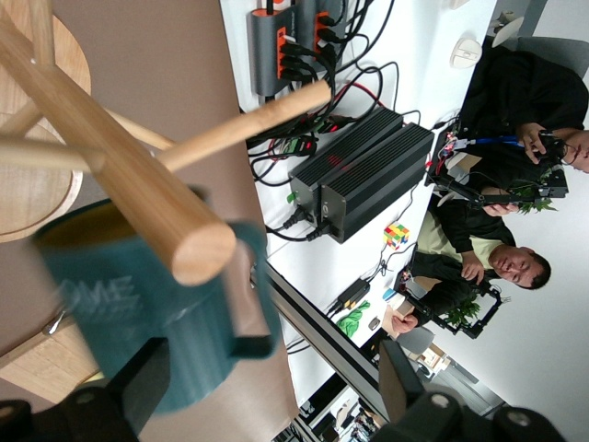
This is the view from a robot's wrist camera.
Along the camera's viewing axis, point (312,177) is 60.2 cm out.
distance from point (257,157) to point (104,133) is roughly 40.1 cm
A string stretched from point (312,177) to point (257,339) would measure 43.7 cm.
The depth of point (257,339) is 19.1 cm.
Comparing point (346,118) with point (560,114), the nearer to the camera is point (346,118).
